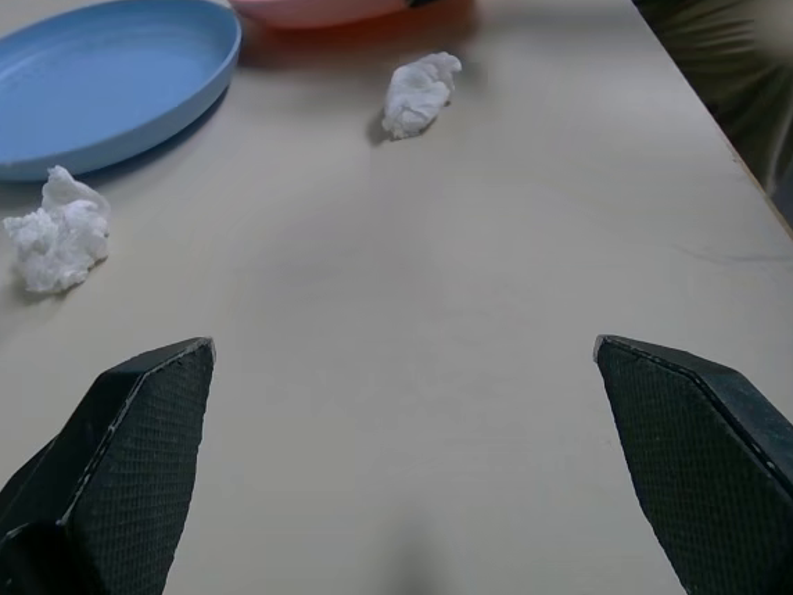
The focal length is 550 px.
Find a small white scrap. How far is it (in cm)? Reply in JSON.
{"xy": [60, 240], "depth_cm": 23.1}
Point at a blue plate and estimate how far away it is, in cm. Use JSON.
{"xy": [115, 63], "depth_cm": 37.2}
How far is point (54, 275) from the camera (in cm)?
23.1
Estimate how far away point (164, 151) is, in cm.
29.7
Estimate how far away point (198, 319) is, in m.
0.213
